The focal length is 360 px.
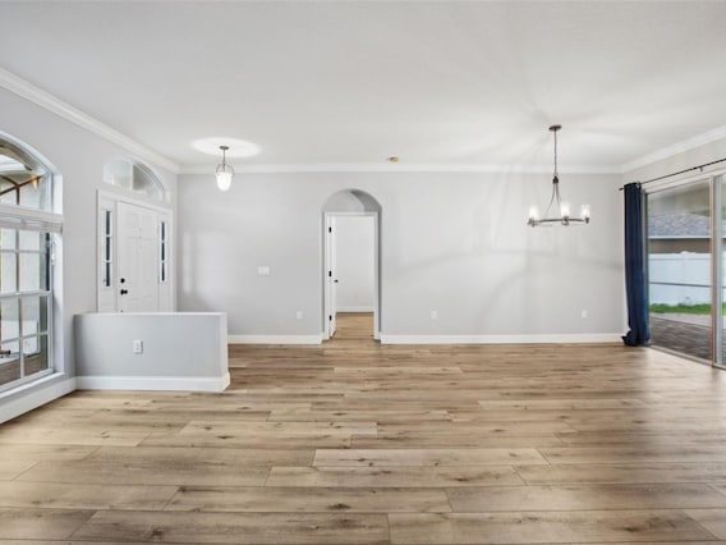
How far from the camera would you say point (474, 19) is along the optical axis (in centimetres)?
223

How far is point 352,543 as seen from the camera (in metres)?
1.60

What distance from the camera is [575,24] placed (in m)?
2.30

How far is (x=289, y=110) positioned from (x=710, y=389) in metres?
4.99

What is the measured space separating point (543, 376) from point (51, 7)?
5.08 meters

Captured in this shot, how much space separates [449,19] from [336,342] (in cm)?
455

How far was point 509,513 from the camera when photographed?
5.91 ft

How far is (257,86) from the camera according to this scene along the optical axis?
10.0 feet

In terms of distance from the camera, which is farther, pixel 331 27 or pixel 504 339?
pixel 504 339

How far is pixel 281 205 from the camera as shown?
18.3ft

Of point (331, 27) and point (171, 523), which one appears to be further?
point (331, 27)

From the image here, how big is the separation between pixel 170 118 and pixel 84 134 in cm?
89

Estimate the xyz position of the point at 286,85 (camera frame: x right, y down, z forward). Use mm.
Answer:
(-648, -1590, 3031)

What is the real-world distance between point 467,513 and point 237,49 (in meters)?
3.20

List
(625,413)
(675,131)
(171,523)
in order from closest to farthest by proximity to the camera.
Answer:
(171,523) → (625,413) → (675,131)

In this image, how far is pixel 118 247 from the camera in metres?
4.16

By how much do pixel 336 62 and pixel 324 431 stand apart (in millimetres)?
2766

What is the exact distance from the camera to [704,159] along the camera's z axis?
174 inches

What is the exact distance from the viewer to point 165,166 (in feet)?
16.9

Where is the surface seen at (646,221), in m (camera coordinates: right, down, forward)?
(4.22, -0.75, 5.41)

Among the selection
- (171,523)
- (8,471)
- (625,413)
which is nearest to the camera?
(171,523)

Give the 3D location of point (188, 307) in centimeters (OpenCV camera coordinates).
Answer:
(-273, 55, 556)
